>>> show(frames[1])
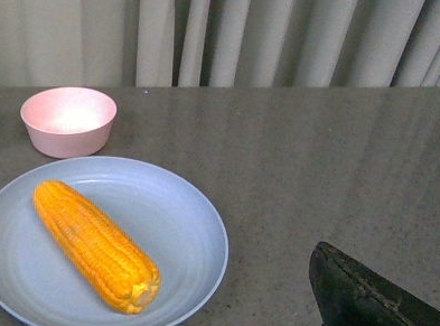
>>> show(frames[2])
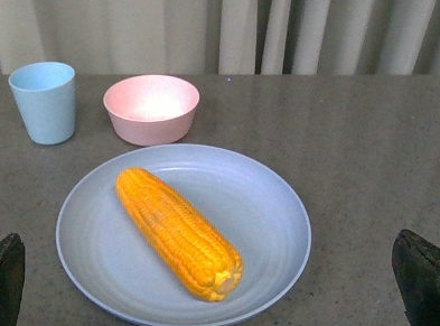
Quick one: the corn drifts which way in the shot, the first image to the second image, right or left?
Right.

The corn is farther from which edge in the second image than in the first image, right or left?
Left.

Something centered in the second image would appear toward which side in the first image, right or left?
Left.

